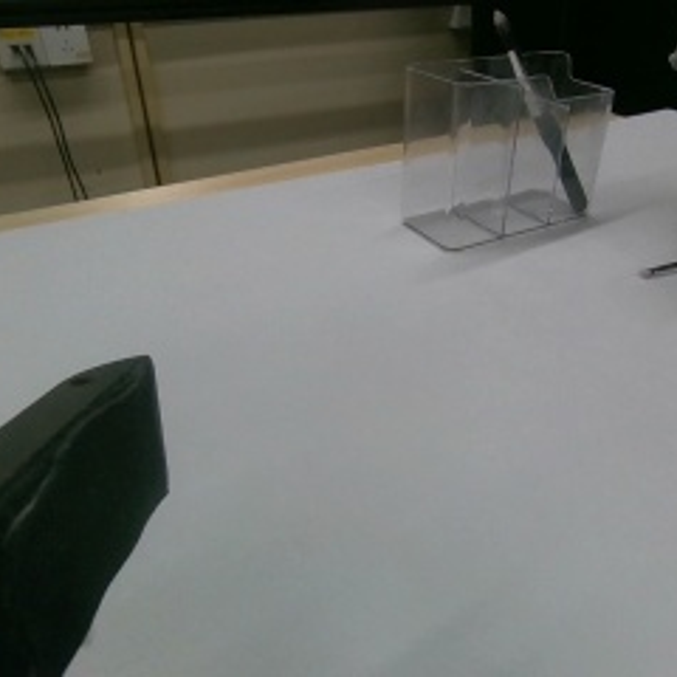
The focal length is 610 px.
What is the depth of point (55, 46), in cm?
122.4
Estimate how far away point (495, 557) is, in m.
0.20
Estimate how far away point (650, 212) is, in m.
0.44
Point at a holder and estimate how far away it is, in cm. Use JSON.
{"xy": [503, 133], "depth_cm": 35.5}
